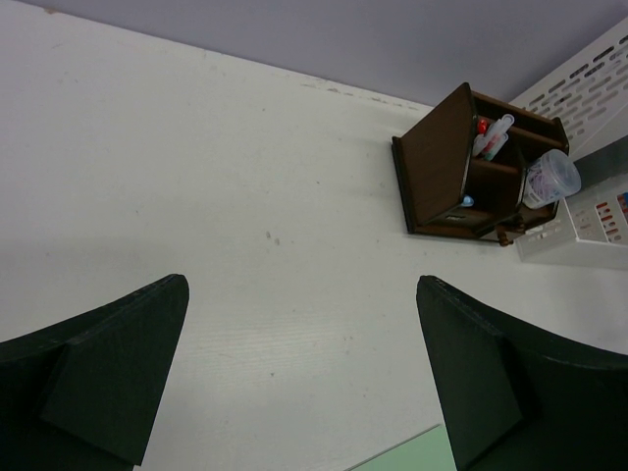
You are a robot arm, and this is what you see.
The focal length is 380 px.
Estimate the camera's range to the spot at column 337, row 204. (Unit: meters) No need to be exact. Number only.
0.46
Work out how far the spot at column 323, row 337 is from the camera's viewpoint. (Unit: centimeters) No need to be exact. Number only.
39
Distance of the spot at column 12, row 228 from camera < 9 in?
no
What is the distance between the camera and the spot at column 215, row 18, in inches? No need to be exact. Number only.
16
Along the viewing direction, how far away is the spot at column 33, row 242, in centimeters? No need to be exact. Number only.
30
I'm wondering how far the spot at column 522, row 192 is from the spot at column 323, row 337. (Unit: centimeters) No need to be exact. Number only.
30
